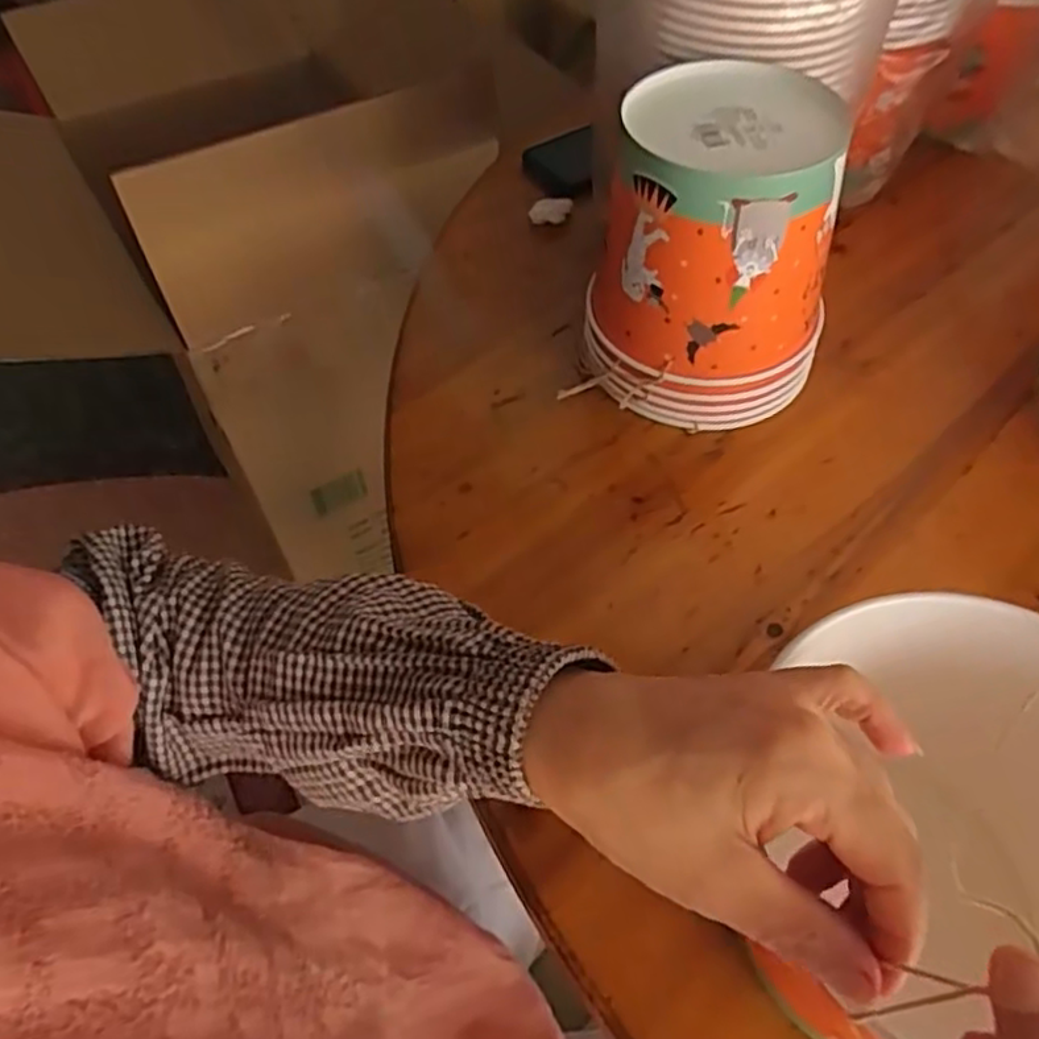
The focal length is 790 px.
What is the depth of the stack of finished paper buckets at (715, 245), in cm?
51.7
